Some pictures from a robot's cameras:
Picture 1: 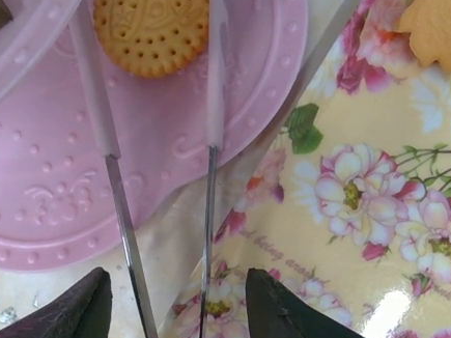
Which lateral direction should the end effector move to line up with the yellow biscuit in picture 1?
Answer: left
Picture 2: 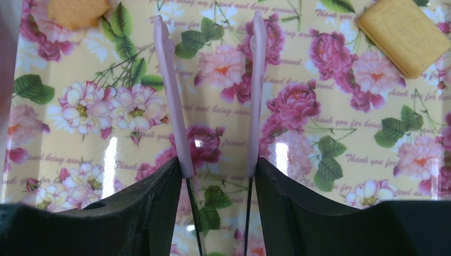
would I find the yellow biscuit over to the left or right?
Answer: right
